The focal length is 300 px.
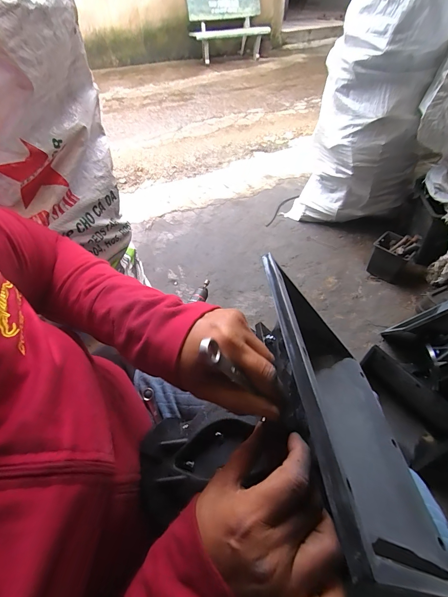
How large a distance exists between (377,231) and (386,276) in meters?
0.46

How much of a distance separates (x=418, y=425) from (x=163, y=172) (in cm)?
201.5

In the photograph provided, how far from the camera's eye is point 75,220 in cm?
49.6

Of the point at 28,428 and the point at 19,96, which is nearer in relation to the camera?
the point at 28,428

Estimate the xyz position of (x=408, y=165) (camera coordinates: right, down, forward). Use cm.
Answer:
(75.4, -55.0, 122.9)

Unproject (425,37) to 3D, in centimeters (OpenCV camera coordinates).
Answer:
(61.8, -80.3, 90.7)

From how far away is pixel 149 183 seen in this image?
193.5 cm

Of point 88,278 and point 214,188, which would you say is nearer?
point 88,278

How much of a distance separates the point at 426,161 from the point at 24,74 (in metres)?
1.67

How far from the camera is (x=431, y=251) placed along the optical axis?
1.28 metres

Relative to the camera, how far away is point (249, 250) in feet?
4.35

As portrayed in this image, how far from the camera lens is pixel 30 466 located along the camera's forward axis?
0.19 meters

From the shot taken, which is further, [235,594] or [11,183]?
[11,183]

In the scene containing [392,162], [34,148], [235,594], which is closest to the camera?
[235,594]

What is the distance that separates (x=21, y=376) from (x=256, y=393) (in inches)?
6.64

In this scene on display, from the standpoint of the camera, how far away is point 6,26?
0.31 metres

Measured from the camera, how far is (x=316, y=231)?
4.522ft

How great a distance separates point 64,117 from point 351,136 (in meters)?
1.04

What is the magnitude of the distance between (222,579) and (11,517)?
0.436 ft

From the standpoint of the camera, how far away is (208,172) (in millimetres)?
1973

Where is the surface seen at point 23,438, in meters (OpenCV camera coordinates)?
(-0.124, 0.086, 0.191)

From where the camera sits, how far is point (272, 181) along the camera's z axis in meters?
1.72

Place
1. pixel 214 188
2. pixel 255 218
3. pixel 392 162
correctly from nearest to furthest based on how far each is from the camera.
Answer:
pixel 392 162 < pixel 255 218 < pixel 214 188
